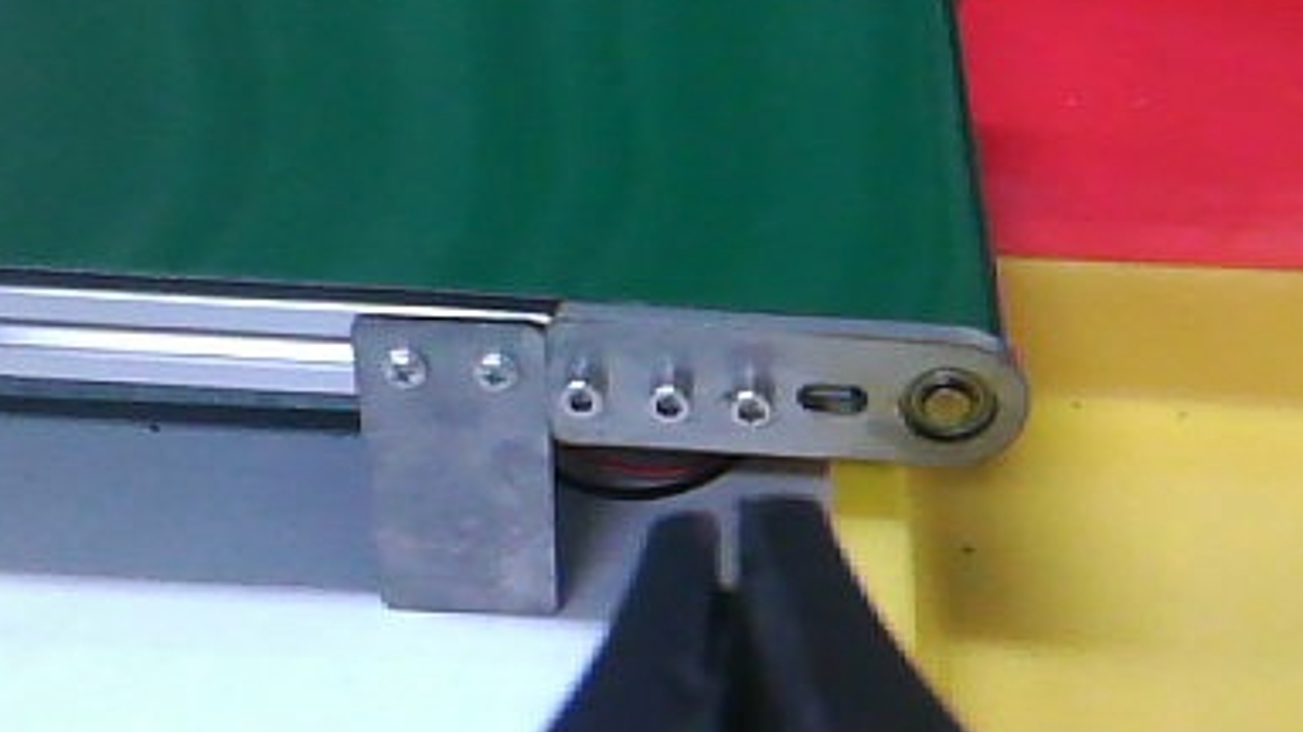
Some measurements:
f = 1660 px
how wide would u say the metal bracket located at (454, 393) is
~1.3 inches
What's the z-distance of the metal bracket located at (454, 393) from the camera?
~11.5 inches
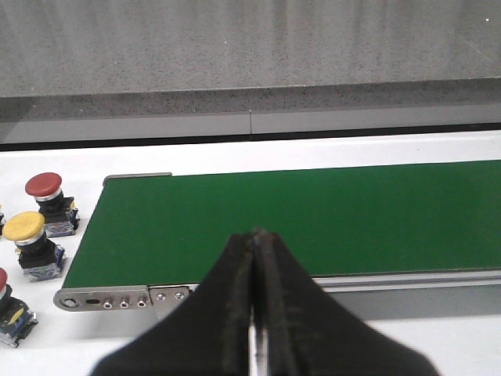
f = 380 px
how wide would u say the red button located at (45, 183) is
~1.4 inches
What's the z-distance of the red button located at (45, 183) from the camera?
~17.1 inches
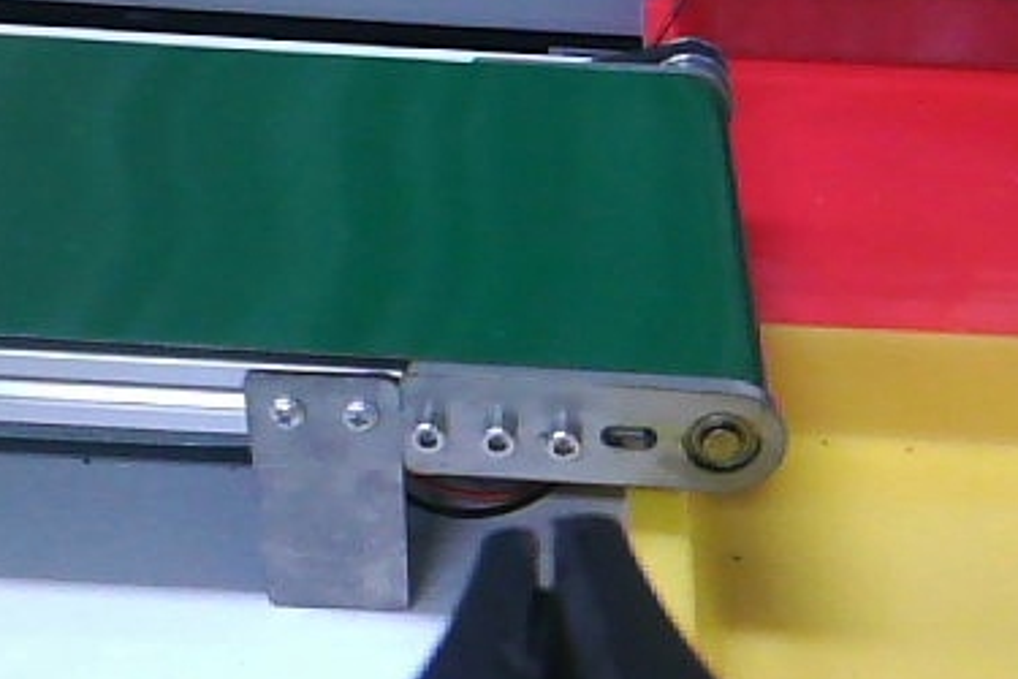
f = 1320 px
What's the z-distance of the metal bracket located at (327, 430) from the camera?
~11.5 inches
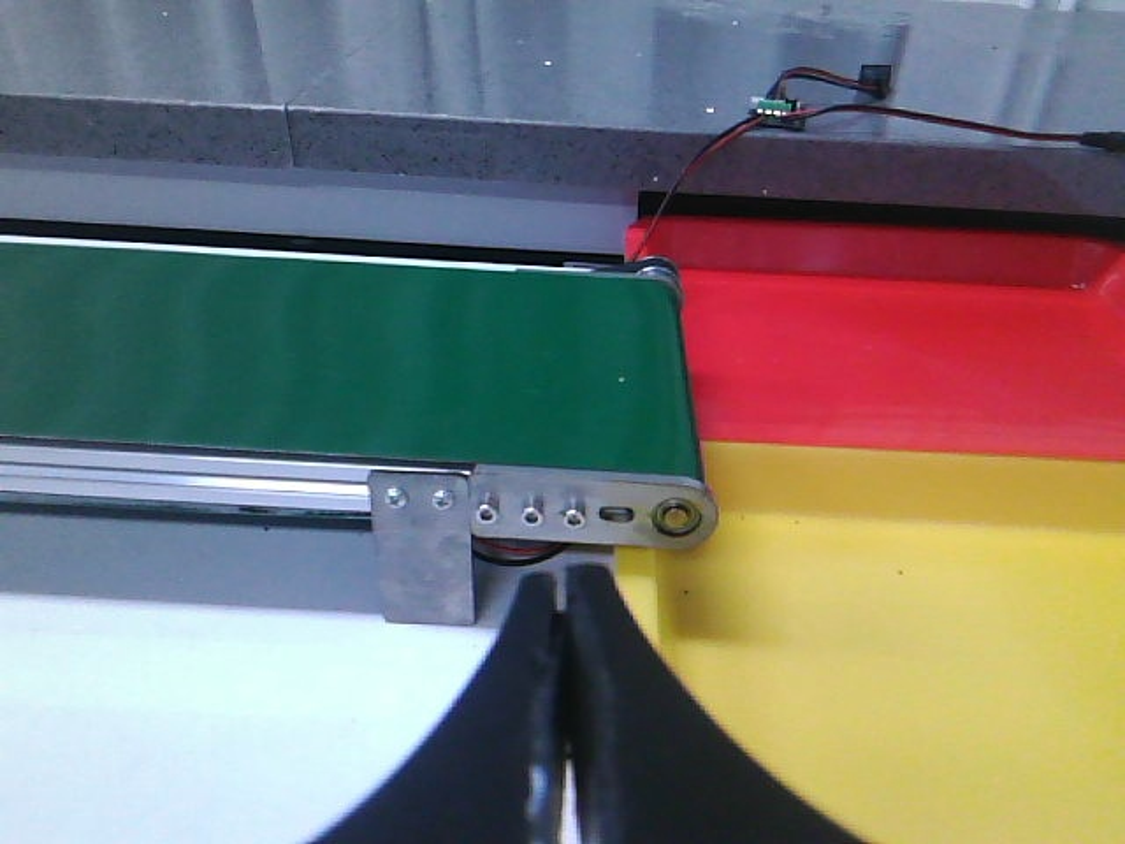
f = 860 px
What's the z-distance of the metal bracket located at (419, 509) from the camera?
~11.5 inches
